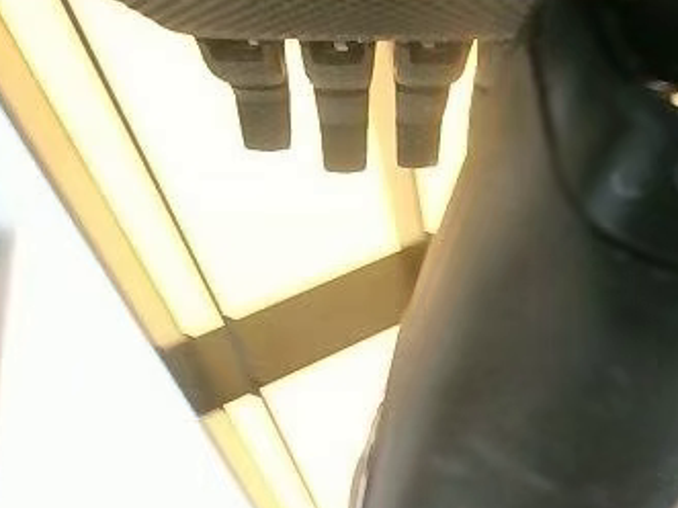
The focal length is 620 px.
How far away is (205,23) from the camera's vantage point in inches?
3.28

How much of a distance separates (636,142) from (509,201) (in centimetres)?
1.4

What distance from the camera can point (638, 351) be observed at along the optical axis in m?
0.057

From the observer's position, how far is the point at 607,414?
63 mm

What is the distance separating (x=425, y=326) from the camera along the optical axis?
0.073 metres

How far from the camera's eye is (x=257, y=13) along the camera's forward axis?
7.9cm

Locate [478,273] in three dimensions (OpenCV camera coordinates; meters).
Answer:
(0.014, 0.002, 0.063)

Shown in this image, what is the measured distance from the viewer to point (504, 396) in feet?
0.221

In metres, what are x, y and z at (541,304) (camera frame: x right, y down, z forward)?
(0.020, 0.005, 0.059)

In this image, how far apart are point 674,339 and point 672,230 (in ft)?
0.040

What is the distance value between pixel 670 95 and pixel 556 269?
0.019m

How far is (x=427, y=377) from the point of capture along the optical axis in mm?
74

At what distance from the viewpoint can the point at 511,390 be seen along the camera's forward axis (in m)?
0.066

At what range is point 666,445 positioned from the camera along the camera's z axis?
0.064 m

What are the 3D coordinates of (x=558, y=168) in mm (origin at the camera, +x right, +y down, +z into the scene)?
(19, -7, 52)
